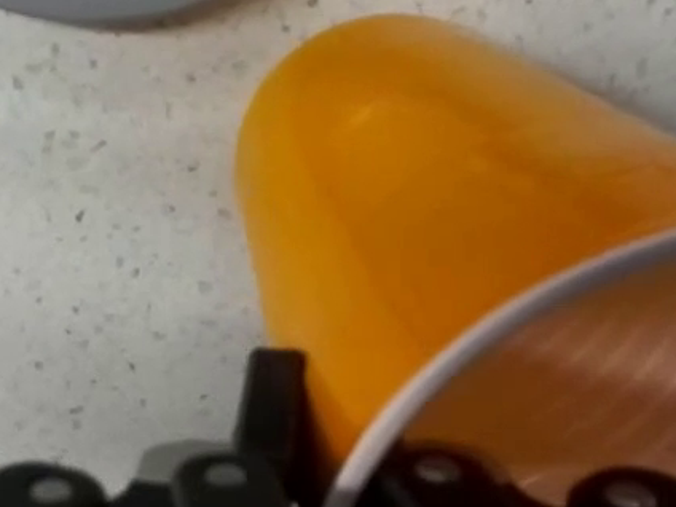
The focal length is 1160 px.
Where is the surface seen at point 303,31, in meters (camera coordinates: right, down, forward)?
(-0.007, -0.044, 0.239)

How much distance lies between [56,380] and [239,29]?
3.78 inches

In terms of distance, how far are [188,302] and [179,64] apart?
2.27 inches

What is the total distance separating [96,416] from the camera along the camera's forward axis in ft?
0.920

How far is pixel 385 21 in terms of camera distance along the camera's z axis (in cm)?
23.5

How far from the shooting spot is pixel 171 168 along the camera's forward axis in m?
0.250

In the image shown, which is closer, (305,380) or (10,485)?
(10,485)

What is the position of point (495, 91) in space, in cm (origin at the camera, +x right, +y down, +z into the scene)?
(2.3, -2.5, 18.9)

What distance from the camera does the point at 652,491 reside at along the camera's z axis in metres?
0.131

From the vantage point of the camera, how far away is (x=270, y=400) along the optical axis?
0.151 meters

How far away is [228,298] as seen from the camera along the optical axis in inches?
10.58

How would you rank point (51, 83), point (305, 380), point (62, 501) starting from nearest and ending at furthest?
point (62, 501) → point (305, 380) → point (51, 83)

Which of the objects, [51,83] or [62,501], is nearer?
[62,501]

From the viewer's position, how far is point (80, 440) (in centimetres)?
28.3

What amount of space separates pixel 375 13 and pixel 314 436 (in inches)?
4.58

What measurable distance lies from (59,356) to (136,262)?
0.032 metres

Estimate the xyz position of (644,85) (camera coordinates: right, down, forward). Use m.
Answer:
(0.060, -0.034, 0.258)

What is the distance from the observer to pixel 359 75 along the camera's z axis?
0.685ft

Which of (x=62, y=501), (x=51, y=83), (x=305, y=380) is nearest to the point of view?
(x=62, y=501)

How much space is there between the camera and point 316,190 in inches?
7.36

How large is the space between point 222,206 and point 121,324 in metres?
0.038
